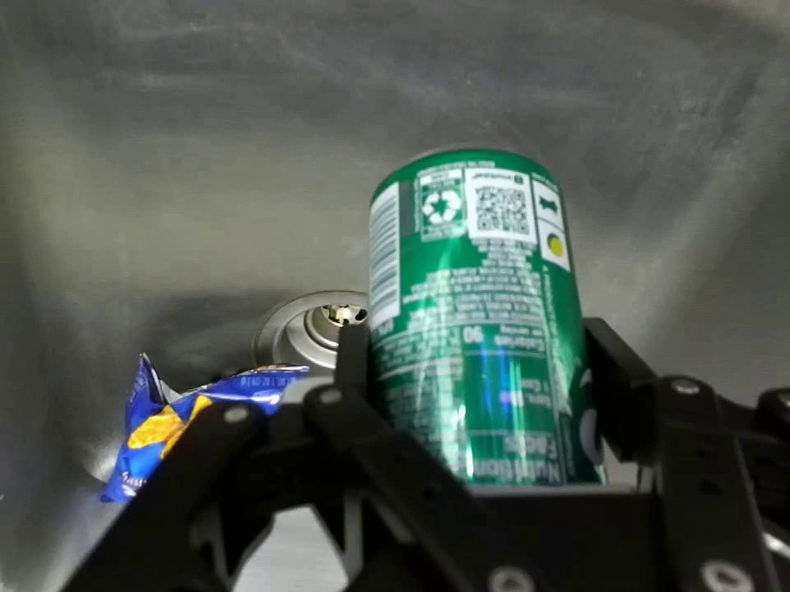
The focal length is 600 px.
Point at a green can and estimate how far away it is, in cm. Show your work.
Pixel: (475, 312)
Edges: (371, 337), (580, 309)
Apparent size = √((580 - 371)² + (337 - 309)²) = 211 px
Real size ≈ 5.2 cm
Depth = focal length × real size / apparent size = 600 × 5.2 / 211 = 14.8 cm
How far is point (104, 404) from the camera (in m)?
0.388
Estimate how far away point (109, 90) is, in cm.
26.6
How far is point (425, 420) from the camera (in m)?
0.130
